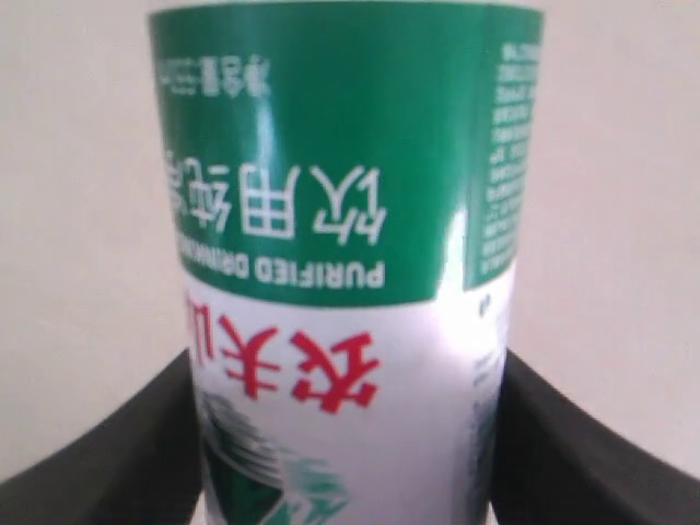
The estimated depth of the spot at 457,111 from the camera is 6 centimetres.
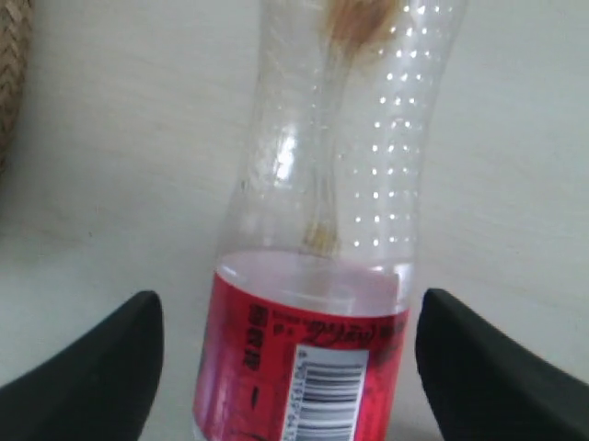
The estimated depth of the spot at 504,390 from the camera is 8 centimetres.
